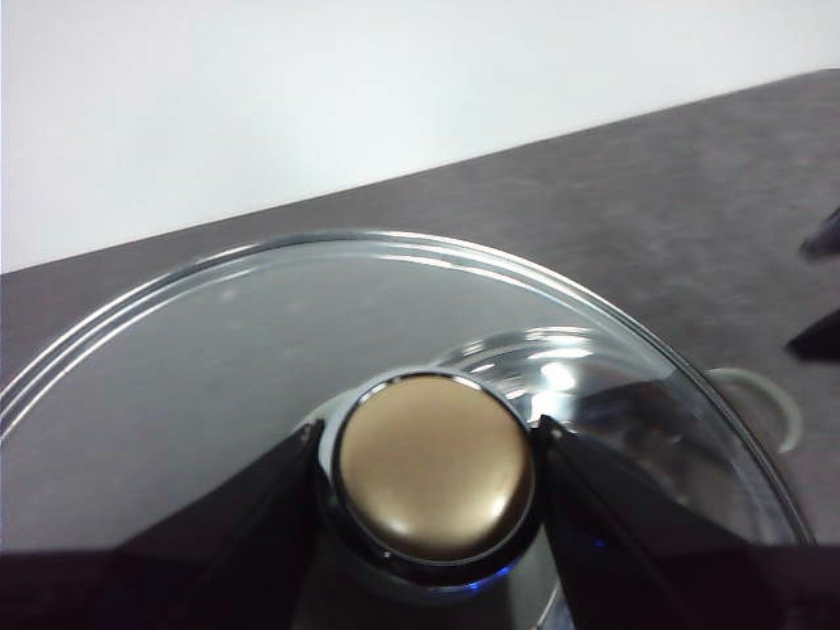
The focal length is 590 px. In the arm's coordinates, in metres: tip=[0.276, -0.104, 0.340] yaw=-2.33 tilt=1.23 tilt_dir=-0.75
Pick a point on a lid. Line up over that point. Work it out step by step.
Lid: pixel (188, 353)
Where the gripper would land: (429, 436)
Offset right in the image ≈ -0.097 m
Offset up in the image ≈ 0.086 m
Image right, in the arm's axes = (cos(yaw), sin(yaw)) = (cos(-2.33), sin(-2.33)) = (-0.688, -0.725)
Image up, in the arm's axes = (-sin(yaw), cos(yaw)) = (0.725, -0.688)
Move = offset right × image right + offset up × image up = -0.097 × (-0.688, -0.725) + 0.086 × (0.725, -0.688) = (0.129, 0.011) m
New position = tip + move = (0.276, -0.104) + (0.129, 0.011) = (0.405, -0.093) m
Distance to move = √(0.129² + 0.011²) = 0.129 m
Lined up to begin with (within 0.02 m)? 0.129 ≥ 0.02, so no
